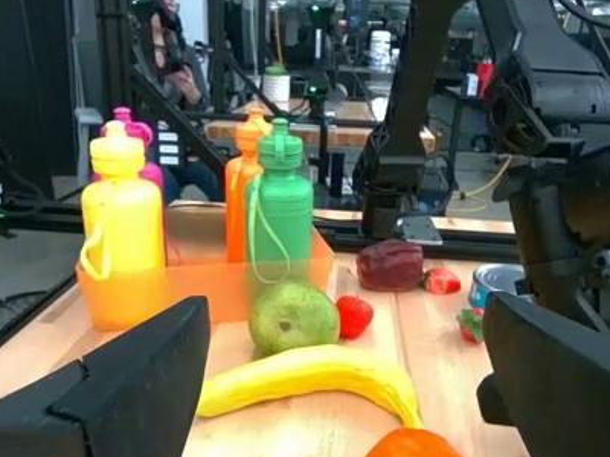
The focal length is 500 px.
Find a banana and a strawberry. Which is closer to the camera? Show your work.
Banana: at (305, 370), depth: about 39.5 cm
Strawberry: at (356, 311), depth: about 49.0 cm
Comparison: 39.5 < 49.0
Answer: banana
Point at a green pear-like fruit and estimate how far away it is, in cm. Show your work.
Pixel: (295, 322)
Edges: (249, 323), (335, 307)
Size in pixels = sqrt((335 - 249)^2 + (323 - 307)^2) = 87 px
Actual size: about 7.6 cm
Depth = focal length * actual size / size in pixels = 500 * 7.6 / 87 = 43.7 cm
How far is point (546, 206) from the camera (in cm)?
30.3
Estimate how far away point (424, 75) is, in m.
0.57
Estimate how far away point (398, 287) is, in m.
0.58
